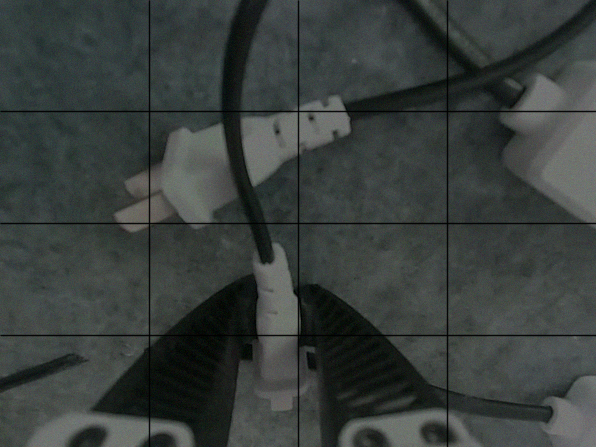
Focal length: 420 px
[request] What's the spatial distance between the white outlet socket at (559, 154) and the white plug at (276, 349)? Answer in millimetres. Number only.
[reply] 79
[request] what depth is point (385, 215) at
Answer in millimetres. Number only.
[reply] 115
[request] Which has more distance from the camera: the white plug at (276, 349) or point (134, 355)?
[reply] point (134, 355)
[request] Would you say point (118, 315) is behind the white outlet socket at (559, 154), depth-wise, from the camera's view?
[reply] yes
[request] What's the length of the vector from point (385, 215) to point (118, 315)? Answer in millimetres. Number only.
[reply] 82
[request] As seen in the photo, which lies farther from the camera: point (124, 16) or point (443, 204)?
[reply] point (443, 204)
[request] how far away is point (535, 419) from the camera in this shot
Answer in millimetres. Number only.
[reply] 135
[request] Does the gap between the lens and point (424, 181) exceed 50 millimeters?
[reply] yes
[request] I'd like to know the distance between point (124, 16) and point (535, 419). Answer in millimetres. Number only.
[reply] 163
